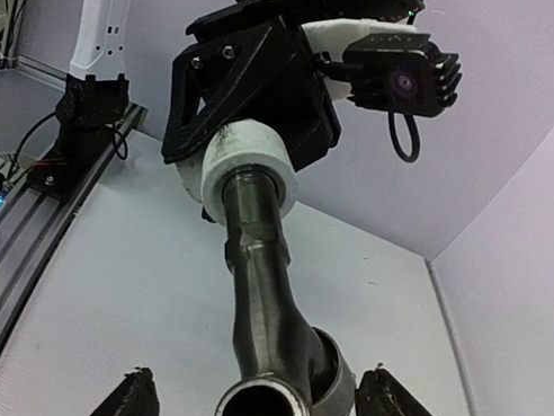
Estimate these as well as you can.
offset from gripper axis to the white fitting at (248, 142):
5 mm left, 41 mm up
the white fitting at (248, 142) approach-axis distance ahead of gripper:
78 mm
